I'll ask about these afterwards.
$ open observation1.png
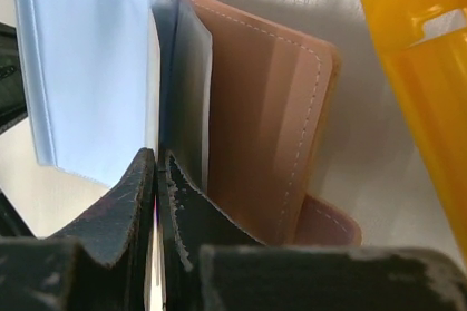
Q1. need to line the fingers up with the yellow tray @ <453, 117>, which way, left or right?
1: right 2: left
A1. 1

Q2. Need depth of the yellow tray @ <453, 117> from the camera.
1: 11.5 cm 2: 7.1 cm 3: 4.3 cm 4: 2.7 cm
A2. 2

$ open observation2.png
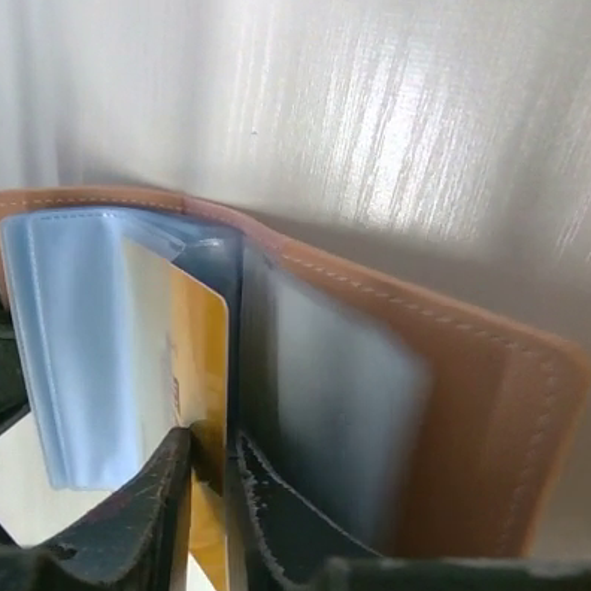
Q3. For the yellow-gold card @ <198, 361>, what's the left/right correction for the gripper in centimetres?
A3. left by 0.2 cm

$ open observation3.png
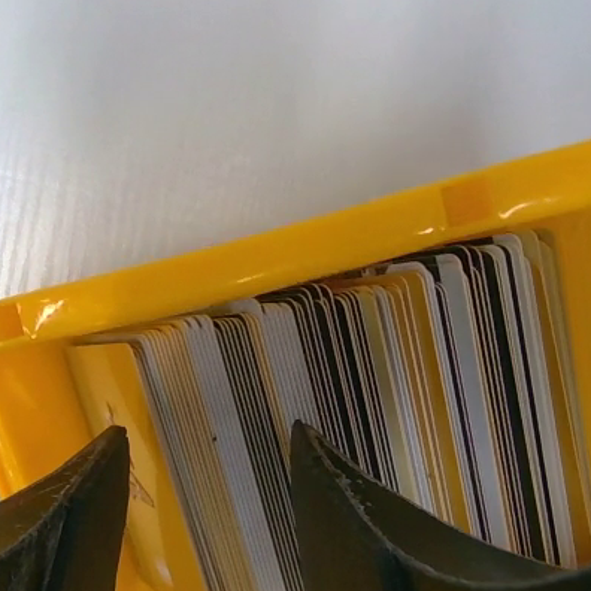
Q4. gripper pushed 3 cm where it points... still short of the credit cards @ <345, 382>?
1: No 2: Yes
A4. 1

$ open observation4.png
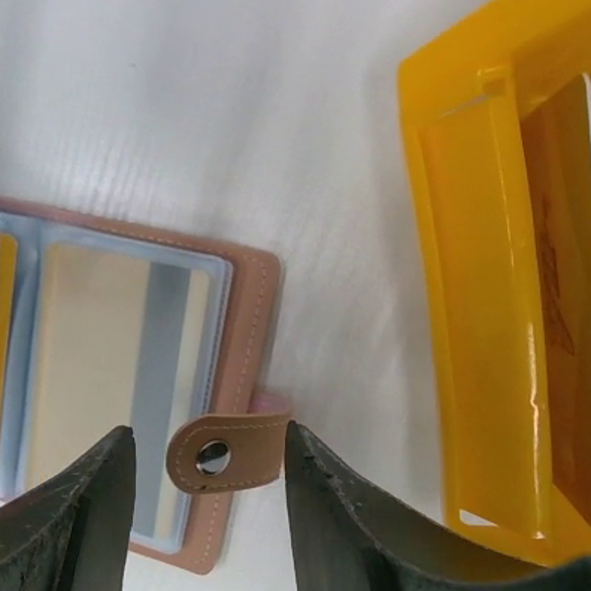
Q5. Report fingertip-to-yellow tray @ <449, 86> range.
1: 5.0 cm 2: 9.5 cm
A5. 2

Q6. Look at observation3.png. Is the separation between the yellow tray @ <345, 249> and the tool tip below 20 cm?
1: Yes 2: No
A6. 1

